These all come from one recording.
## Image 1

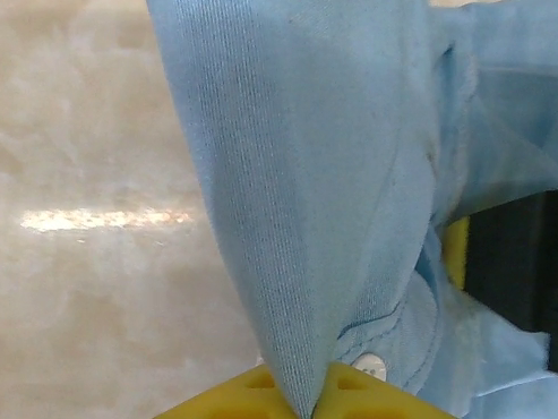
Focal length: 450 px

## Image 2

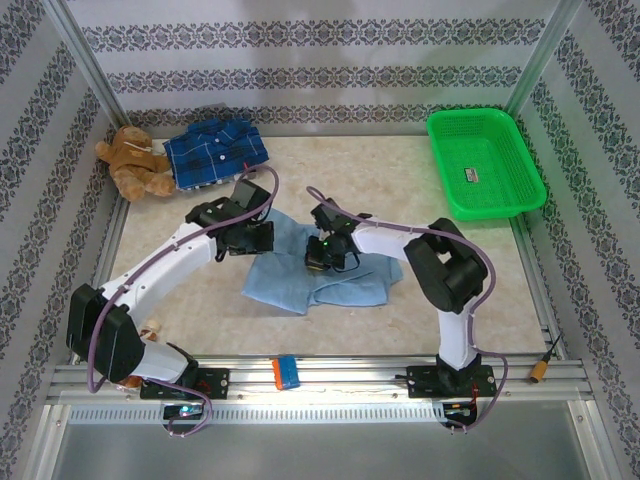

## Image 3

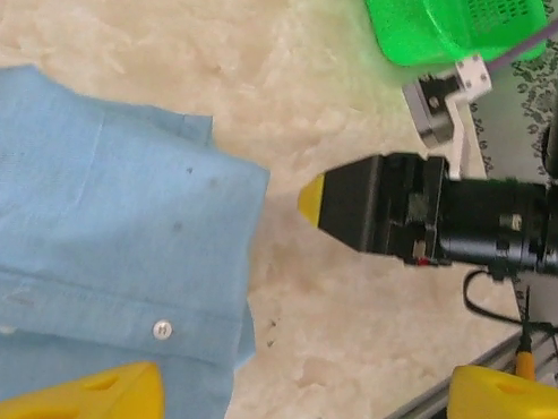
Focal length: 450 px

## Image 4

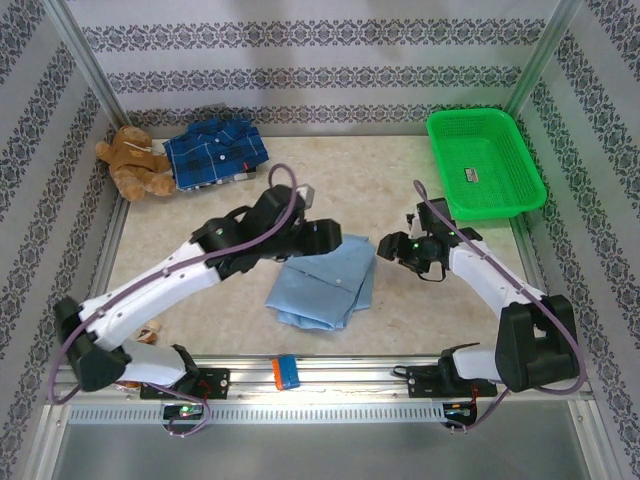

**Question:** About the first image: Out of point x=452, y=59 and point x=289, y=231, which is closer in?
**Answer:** Point x=289, y=231, it seems.

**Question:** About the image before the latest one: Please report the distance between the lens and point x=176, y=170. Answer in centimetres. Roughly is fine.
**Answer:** Around 30 cm.

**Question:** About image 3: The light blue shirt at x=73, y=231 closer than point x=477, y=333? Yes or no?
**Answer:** yes

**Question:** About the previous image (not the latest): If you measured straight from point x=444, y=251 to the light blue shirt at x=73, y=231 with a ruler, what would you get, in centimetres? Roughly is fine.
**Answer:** It's about 22 cm.

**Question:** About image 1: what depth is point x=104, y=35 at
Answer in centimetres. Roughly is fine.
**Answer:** The depth is 22 cm.

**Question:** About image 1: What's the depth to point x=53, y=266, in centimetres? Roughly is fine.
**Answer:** The depth is 22 cm.

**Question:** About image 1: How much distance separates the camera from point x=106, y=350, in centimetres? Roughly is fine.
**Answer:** Its depth is about 22 cm.

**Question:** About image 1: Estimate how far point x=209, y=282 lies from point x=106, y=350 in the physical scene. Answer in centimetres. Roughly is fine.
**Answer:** Best guess: 6 cm.

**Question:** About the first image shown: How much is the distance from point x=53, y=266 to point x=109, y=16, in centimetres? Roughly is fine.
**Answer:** Best guess: 12 cm.

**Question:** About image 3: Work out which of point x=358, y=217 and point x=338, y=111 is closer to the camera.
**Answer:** Going with point x=358, y=217.

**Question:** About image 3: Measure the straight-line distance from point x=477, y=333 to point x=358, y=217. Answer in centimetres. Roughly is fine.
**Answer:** About 37 cm.

